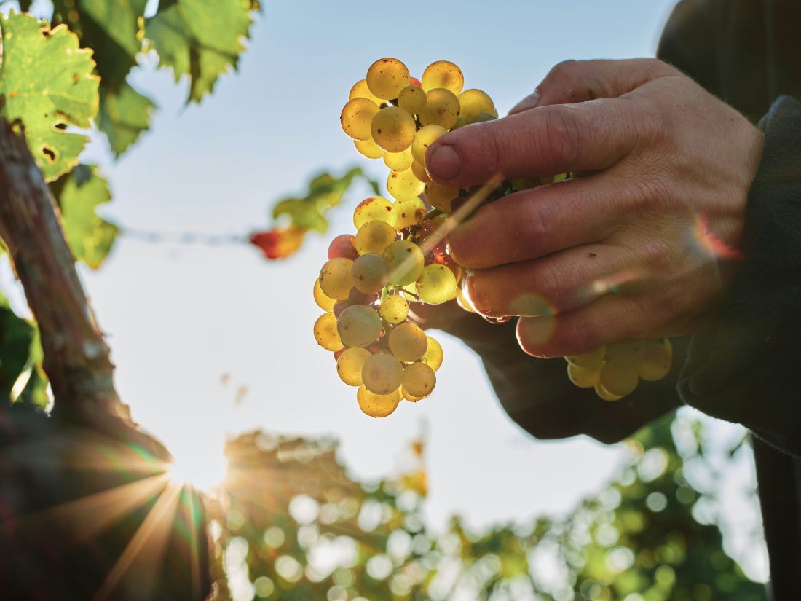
Q1. Where along the depth axis is the grape bunch at (419, 246), counting from the camera?
A1. Looks like 35.2cm.

Q2. Checking: how far is the spot at (4, 47) from my camera right now?
A2. Looks like 36.0cm.

Q3. camera to the spot at (727, 315) distance pls
A3. The camera is 37.5cm from the spot at (727, 315).

Q4. From where this photo was taken, how far away is the grape leaf at (319, 199)?
A4. Looks like 78.1cm.

Q5. The spot at (33, 189) — depth?
A5. Depth: 28.6cm.

Q6. What's the depth of the spot at (544, 283) in this frame?
A6. It's about 33.8cm away.

